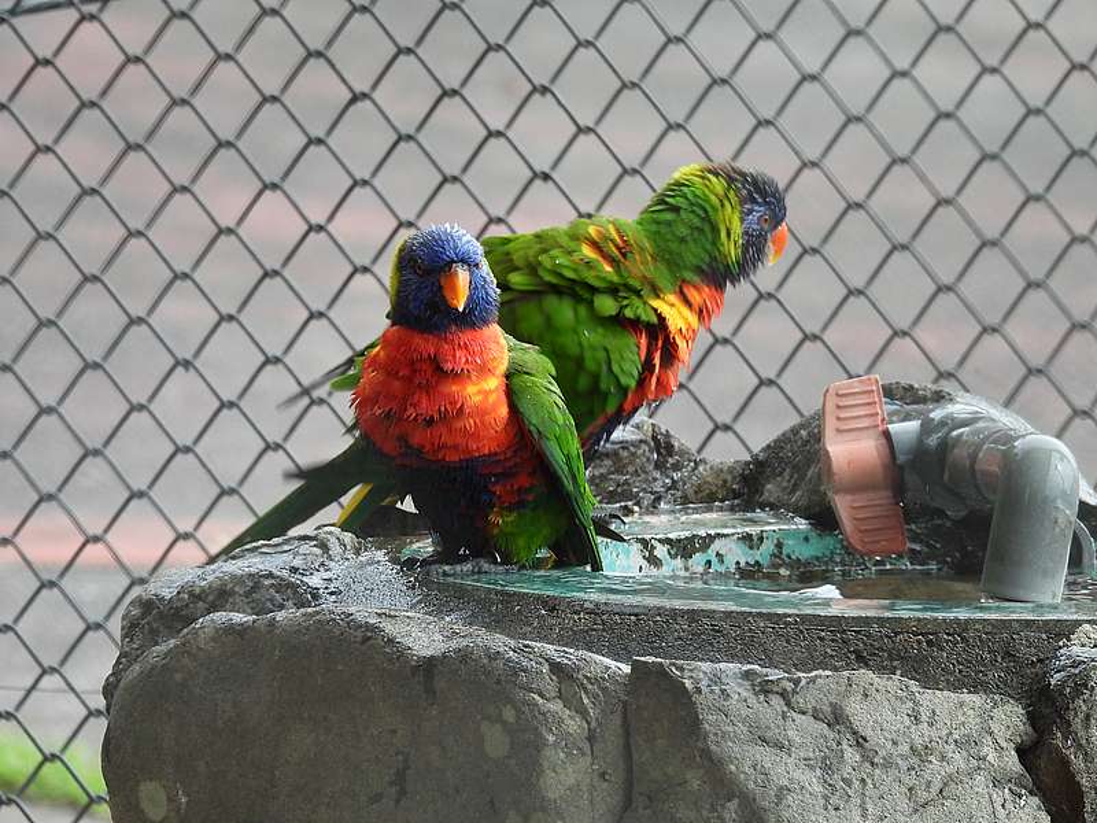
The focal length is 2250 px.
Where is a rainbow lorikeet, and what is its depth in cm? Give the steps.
Position in the image: (630, 287)
Edge pixels: (313, 386), (782, 196)
Apparent size = sqrt((782 - 313)**2 + (386 - 196)**2) = 506 px
Physical size ~ 24.2 cm
Distance from the camera = focal length * physical size / apparent size = 2250 * 24.2 / 506 = 107.6 cm
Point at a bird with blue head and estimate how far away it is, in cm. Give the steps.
Position in the image: (455, 424)
Edge pixels: (403, 243), (494, 558)
Apparent size = sqrt((494 - 403)**2 + (558 - 243)**2) = 328 px
Physical size ~ 13.2 cm
Distance from the camera = focal length * physical size / apparent size = 2250 * 13.2 / 328 = 90.5 cm
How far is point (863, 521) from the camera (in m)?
0.987
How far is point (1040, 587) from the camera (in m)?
0.877
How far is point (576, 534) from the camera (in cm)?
93.3
